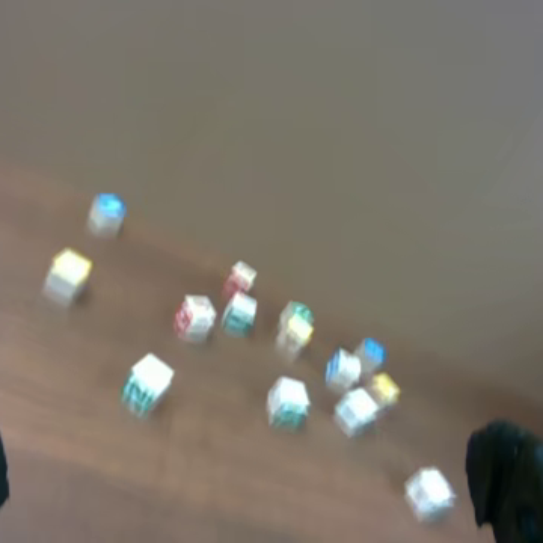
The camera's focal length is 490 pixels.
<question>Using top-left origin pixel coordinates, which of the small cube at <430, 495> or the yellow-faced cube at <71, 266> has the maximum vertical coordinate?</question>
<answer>the small cube</answer>
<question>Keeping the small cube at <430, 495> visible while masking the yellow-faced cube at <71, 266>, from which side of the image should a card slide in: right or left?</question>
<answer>left</answer>
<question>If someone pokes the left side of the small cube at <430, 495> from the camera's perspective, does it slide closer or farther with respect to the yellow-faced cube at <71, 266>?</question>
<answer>farther</answer>
